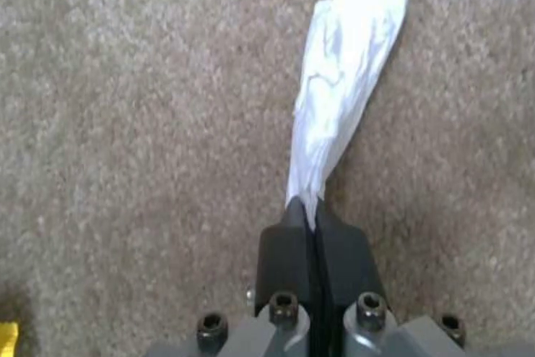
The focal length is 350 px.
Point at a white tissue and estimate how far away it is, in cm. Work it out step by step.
Location: (354, 24)
Edge pixels: (302, 67), (369, 96)
Size in the image = √((369 - 302)² + (96 - 67)²) = 73 px
Physical size ≈ 2.7 cm
Distance = focal length · physical size / size in the image = 350 · 2.7 / 73 = 12.9 cm
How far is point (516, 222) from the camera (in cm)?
13.6
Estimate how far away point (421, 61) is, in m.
0.138
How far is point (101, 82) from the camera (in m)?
0.150
